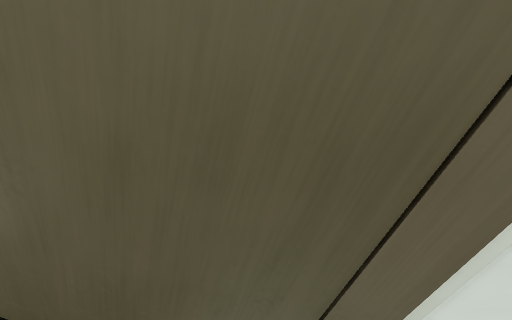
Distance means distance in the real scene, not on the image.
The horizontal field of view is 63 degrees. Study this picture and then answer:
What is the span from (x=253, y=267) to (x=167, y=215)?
16.0 cm

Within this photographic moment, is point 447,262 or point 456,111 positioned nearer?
point 456,111

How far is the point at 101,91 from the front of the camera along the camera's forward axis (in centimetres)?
48.3

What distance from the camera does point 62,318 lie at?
3.190 feet

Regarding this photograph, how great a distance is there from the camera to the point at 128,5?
0.40 meters

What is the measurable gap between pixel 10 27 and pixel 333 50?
34.6 centimetres

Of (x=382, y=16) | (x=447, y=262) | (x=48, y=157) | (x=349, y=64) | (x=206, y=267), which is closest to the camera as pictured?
(x=382, y=16)

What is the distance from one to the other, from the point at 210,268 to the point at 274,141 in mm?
306

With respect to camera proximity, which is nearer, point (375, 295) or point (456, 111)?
point (456, 111)

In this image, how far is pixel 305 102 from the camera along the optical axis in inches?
17.00

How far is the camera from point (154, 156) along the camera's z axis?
53.6 cm

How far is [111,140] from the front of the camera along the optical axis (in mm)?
534

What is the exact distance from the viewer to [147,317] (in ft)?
2.84

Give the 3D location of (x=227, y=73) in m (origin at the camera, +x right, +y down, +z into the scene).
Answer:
(-0.029, -0.089, 0.429)

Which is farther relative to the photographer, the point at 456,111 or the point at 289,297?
the point at 289,297

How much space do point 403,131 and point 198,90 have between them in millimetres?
220

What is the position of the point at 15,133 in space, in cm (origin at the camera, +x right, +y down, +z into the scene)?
(-32.7, -3.6, 56.6)

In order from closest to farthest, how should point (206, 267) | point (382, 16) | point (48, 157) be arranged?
1. point (382, 16)
2. point (48, 157)
3. point (206, 267)

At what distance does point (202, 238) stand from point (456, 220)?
35.2 centimetres

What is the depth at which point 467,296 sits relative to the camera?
588mm

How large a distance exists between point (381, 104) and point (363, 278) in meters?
0.30

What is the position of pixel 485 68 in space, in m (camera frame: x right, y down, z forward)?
(0.203, -0.081, 0.368)

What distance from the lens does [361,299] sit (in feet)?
2.10
